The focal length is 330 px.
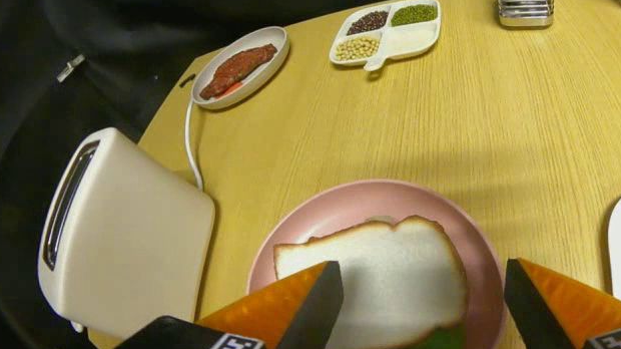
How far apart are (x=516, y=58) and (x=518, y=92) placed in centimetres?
6.9

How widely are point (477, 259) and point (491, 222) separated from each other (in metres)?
0.041

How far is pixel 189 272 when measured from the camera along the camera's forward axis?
0.312 metres

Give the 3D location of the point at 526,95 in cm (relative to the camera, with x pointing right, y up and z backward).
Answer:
(21.0, 8.9, -26.5)

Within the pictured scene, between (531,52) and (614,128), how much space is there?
0.160 metres

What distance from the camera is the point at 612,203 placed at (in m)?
0.168

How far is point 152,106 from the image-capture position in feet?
3.092

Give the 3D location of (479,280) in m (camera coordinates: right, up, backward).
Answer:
(0.106, -0.085, -0.189)

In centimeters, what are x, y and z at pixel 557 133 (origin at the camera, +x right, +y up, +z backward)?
(21.2, 3.8, -22.5)

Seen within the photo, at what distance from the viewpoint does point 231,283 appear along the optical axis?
0.311 m

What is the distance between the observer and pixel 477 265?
0.195m

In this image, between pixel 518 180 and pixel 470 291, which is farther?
pixel 518 180

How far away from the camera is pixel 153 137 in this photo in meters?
0.618

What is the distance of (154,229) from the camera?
0.288 metres

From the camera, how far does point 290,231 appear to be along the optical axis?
0.914ft

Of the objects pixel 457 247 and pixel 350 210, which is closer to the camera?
pixel 457 247

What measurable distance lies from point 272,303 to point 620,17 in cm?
53.1

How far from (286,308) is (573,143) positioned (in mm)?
264

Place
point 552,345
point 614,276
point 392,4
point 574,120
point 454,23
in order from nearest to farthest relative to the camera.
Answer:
point 552,345, point 614,276, point 574,120, point 454,23, point 392,4

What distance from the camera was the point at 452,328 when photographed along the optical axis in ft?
0.584

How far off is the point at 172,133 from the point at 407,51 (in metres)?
0.444

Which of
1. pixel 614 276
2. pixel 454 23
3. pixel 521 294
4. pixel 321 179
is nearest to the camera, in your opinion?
pixel 521 294

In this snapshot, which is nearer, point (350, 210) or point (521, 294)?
point (521, 294)
